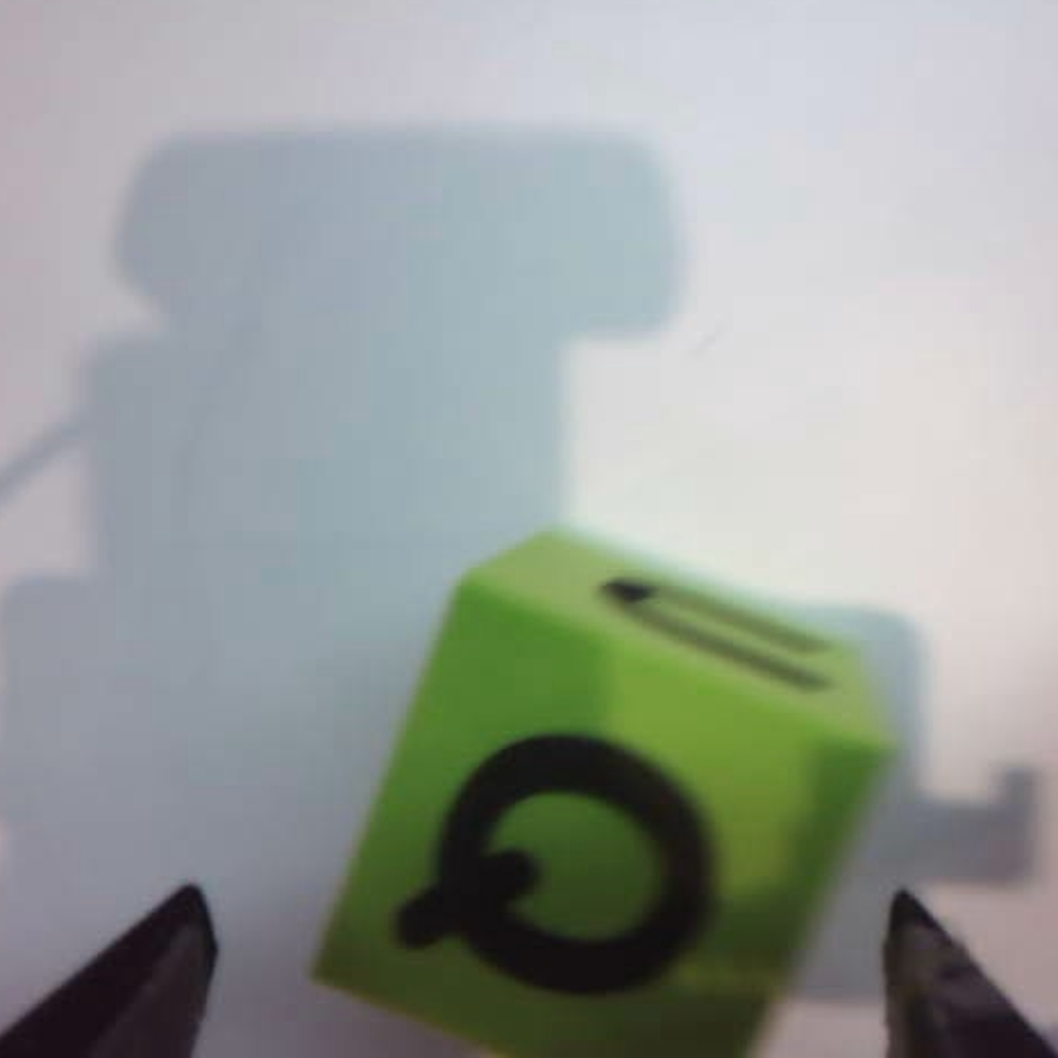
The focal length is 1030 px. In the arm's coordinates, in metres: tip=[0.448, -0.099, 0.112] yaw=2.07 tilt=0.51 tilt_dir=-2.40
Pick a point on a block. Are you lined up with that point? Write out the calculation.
Block: at (636, 761)
Where the gripper would land: (584, 856)
Gap right in the image ~ 0.006 m
Gap up in the image ~ 0.011 m
Image right, in the arm's axes = (cos(yaw), sin(yaw)) = (cos(2.07), sin(2.07)) = (-0.479, 0.878)
Image up, in the arm's axes = (-sin(yaw), cos(yaw)) = (-0.878, -0.479)
Move = gap right * image right + gap up * image up = 0.006 * (-0.479, 0.878) + 0.011 * (-0.878, -0.479) = (-0.013, 0.000) m
New position = tip + move = (0.448, -0.099) + (-0.013, 0.000) = (0.435, -0.099) m
Distance to move = sqrt((-0.013)**2 + 0.000**2) = 0.013 m
Lined up (within 0.02 m)? 0.013 < 0.02, so yes
